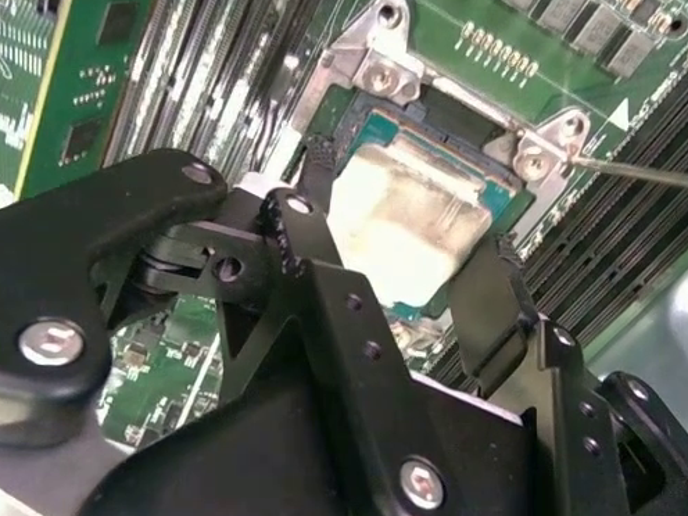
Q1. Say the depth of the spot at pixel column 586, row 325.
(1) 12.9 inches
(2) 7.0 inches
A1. 2

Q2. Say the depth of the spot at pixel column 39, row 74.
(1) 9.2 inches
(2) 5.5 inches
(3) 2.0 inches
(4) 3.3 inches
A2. 2

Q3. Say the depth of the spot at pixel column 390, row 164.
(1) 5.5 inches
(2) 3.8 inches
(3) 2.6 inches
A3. 1

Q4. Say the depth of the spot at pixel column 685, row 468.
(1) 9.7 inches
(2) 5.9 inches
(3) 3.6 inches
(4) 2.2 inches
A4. 3

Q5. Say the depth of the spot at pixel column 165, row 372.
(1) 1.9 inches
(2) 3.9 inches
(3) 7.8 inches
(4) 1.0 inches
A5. 3

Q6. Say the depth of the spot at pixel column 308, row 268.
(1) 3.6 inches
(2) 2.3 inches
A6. 1

